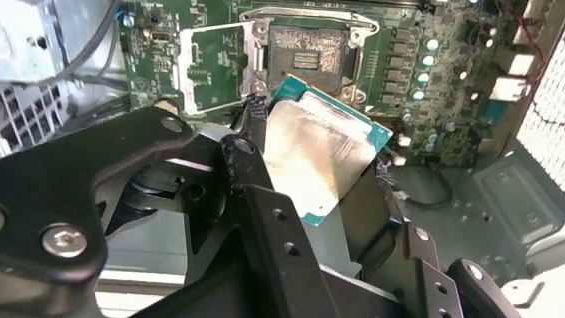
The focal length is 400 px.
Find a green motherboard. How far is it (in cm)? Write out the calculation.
Pixel: (394, 25)
Opposite edges: (123, 51), (515, 51)
Span in pixels = 515 - 123 = 392 px
Real span ~ 28.8 cm
Depth = focal length * real span / span in pixels = 400 * 28.8 / 392 = 29.4 cm
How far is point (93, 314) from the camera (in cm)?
6.2
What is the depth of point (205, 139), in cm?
11.5
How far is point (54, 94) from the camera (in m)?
0.33
